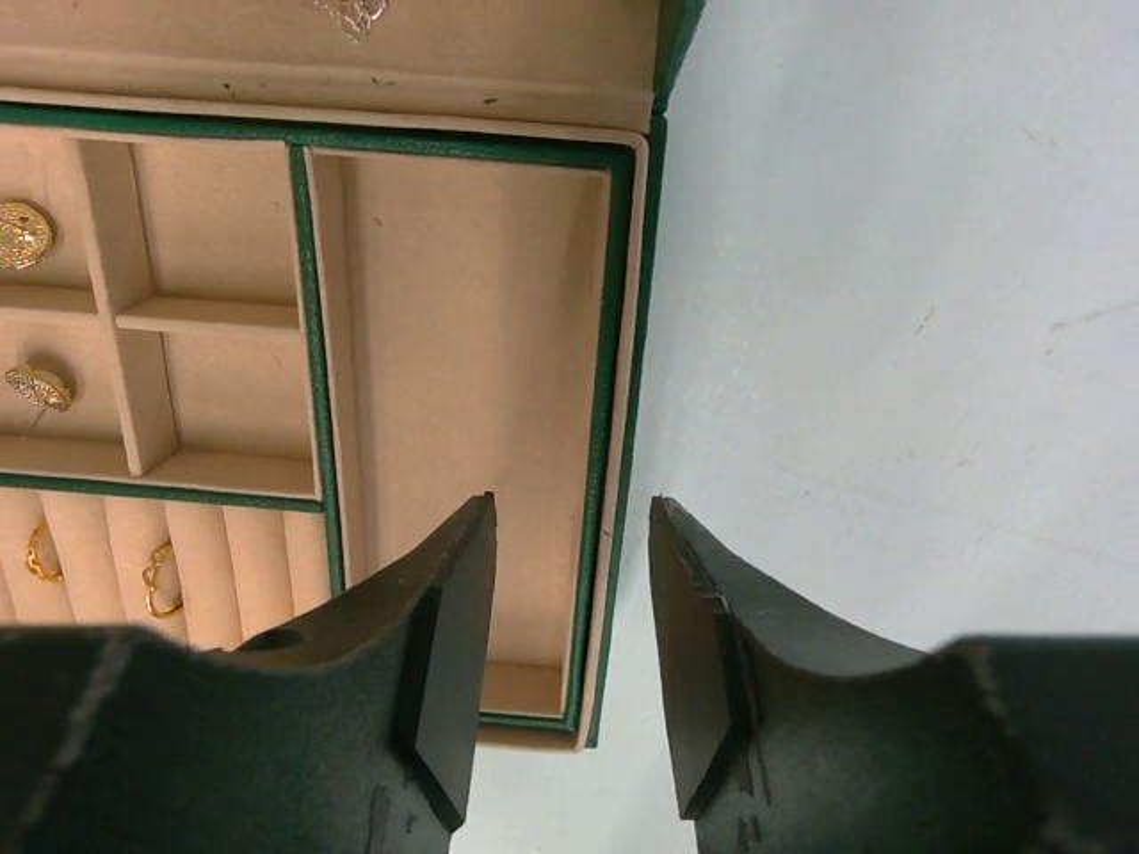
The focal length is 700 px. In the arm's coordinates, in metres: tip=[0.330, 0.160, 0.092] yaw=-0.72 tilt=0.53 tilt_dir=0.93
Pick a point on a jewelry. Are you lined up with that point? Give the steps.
Jewelry: pixel (25, 230)
Spot straight below the gripper: (576, 477)
Gap right in the image ≈ -0.130 m
Gap up in the image ≈ 0.056 m
Image right, in the arm's axes = (cos(yaw), sin(yaw)) = (cos(-0.72), sin(-0.72)) = (0.752, -0.659)
Image up, in the arm's axes = (-sin(yaw), cos(yaw)) = (0.659, 0.752)
Move = gap right × image right + gap up × image up = -0.130 × (0.752, -0.659) + 0.056 × (0.659, 0.752) = (-0.061, 0.128) m
Target = tip + move = (0.330, 0.160) + (-0.061, 0.128) = (0.269, 0.288) m
Distance to move = √((-0.061)² + 0.128²) = 0.142 m
Lined up (within 0.02 m)? 0.142 ≥ 0.02, so no
